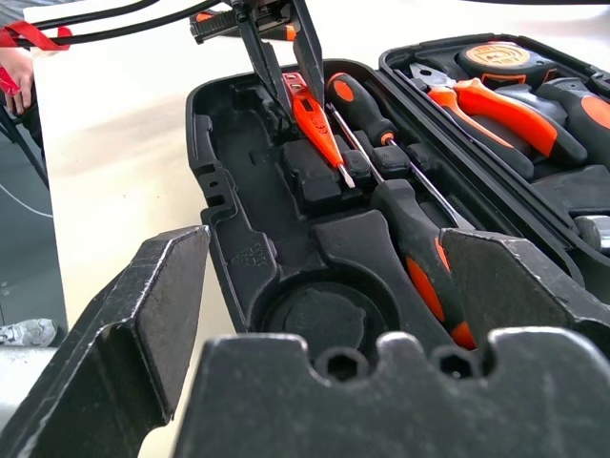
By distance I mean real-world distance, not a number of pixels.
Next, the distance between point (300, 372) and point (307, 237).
Somewhere around 5.7 in.
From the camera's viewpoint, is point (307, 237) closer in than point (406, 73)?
yes
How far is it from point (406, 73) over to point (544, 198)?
I get 6.3 in.
